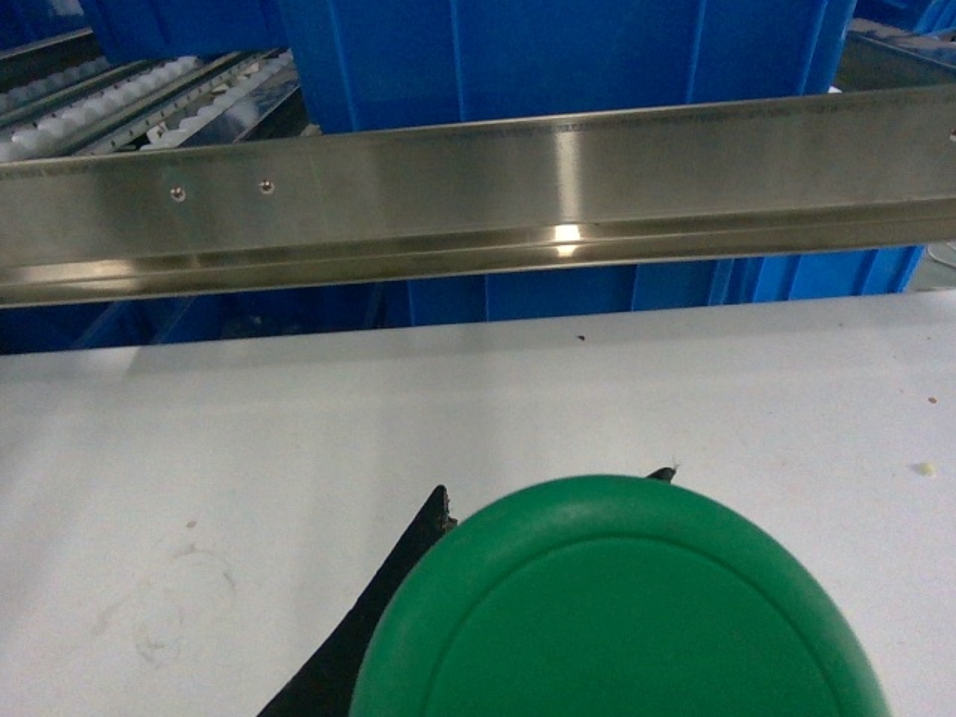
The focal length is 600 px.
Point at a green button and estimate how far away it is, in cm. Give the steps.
Pixel: (620, 605)
Opposite edges: (395, 595), (828, 595)
Apparent size = 828 - 395 = 433 px
Actual size: about 5.6 cm
Distance = focal length * actual size / apparent size = 600 * 5.6 / 433 = 7.8 cm
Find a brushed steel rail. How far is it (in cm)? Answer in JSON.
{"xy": [478, 196], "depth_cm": 36.4}
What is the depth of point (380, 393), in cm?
44.5
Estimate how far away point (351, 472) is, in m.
0.400
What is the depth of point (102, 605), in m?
0.348
